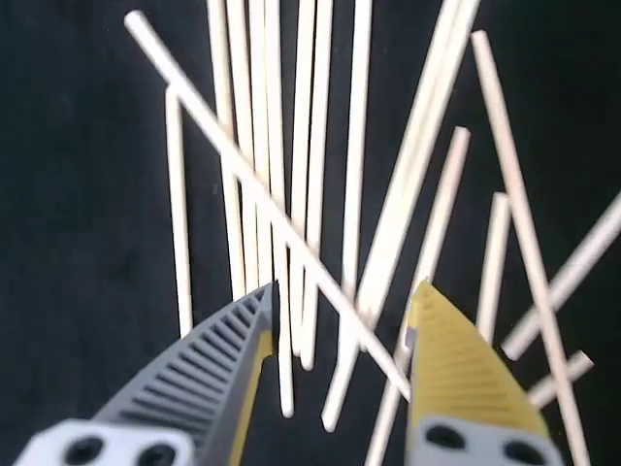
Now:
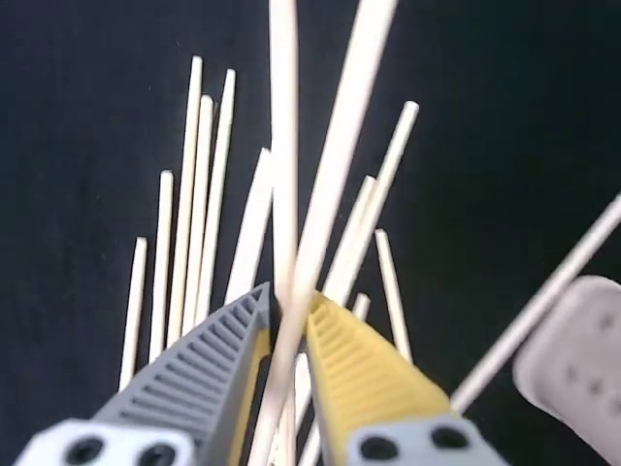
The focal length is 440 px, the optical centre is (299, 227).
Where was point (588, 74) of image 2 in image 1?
out of view
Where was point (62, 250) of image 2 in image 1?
[67, 112]
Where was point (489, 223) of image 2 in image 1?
out of view
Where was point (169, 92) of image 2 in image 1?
out of view
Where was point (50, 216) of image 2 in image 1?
[42, 69]
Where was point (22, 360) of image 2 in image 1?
[53, 252]
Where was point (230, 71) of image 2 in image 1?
out of view
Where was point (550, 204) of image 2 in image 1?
out of view
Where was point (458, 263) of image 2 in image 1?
[583, 59]
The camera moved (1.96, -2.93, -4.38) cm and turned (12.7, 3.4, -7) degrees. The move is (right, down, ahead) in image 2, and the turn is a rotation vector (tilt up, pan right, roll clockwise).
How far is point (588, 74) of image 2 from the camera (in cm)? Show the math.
Same point in image 1: out of view, so can't triangulate
Depth ≈ 21.2 cm
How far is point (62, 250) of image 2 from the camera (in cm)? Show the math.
Same point in image 1: (67, 112)
Lens distortion: small
Without the rotation = (67, 112) rotated by (-12.7, -3.4, 7) degrees = (53, 181)
Parallax in y = 181 - 250 = -69 px
Pixels from centre = 181 - 227 = -46 px
Depth = (focal length · move down - pixels from centre · move ahead) / parallax = (440 · (-2.93) - (-46) · (-4.38)) / (-69) = (-1289.2 - 201.48) / (-69) = -1490.68 / (-69) = 21.6 cm
